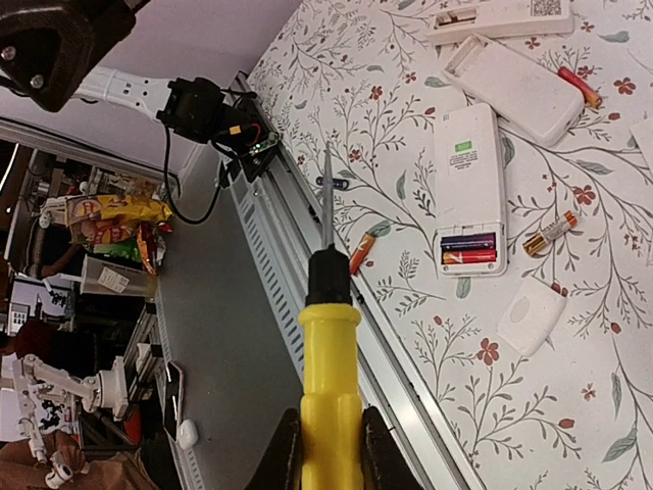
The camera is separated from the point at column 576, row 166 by 20.2 centimeters.
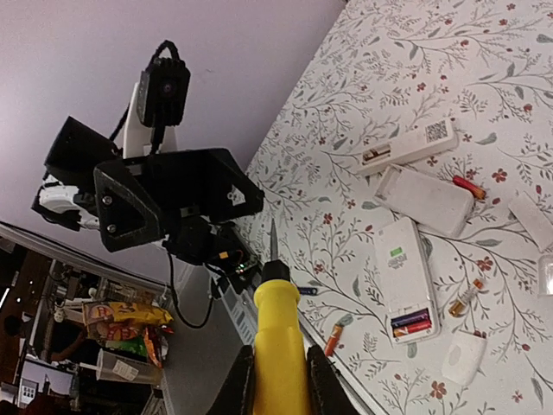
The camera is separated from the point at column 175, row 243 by 51.0 centimeters.
